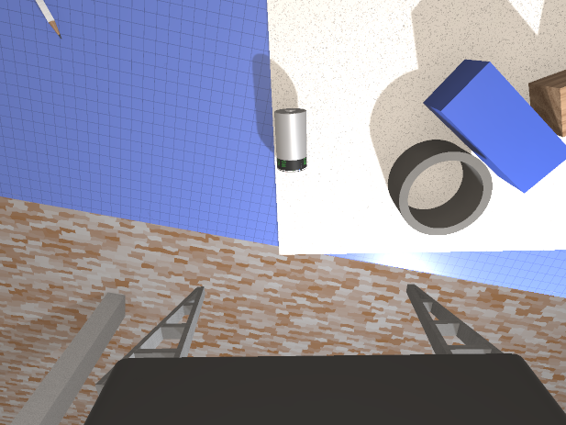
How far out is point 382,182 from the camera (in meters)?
0.41

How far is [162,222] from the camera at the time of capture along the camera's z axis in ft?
1.45

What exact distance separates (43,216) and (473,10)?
165.7 centimetres

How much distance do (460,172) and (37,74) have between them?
0.47m

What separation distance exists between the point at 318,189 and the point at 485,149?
175 millimetres

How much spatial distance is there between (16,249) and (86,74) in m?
1.55

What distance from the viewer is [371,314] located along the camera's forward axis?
5.442 ft

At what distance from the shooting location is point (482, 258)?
1.486ft

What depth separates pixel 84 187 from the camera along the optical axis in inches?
16.70

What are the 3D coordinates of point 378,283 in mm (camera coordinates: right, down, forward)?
(429, 317, 1580)

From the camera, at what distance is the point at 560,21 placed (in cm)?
33.5

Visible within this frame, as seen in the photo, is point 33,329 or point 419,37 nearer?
point 419,37

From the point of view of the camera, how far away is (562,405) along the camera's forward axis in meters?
1.90

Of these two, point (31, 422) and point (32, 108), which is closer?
point (32, 108)

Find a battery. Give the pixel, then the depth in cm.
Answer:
(291,139), 35.8 cm

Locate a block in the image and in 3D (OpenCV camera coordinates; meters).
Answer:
[497,124], at (0.201, -0.082, 0.329)

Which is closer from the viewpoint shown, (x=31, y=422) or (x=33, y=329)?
(x=31, y=422)

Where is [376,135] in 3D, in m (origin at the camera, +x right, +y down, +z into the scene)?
(0.103, -0.085, 0.386)

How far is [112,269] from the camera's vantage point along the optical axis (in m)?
1.58
